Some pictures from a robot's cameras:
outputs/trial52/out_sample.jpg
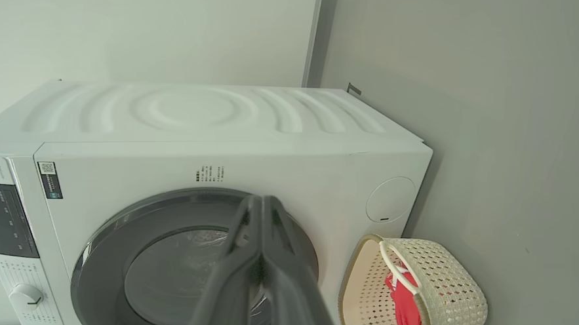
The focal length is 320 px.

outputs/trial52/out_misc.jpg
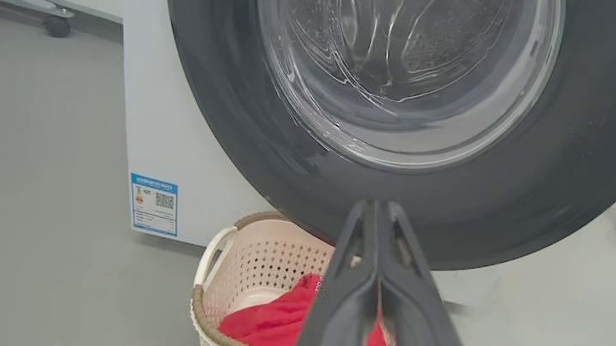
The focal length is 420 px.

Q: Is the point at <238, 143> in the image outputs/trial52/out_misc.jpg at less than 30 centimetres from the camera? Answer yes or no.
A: No
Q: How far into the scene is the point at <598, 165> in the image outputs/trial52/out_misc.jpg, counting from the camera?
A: Looks like 29.4 centimetres.
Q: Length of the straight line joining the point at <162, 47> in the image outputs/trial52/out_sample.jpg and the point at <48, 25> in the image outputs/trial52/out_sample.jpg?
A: Best guess: 30.7 centimetres.
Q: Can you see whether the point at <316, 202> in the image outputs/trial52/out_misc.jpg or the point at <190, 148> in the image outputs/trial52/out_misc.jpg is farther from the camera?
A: Probably the point at <190, 148> in the image outputs/trial52/out_misc.jpg.
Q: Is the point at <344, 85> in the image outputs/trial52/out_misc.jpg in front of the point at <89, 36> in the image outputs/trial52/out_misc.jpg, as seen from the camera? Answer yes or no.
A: Yes
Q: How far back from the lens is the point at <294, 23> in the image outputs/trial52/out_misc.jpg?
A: About 47.6 centimetres.
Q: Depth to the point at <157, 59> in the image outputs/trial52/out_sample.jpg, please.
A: Looks like 96.3 centimetres.
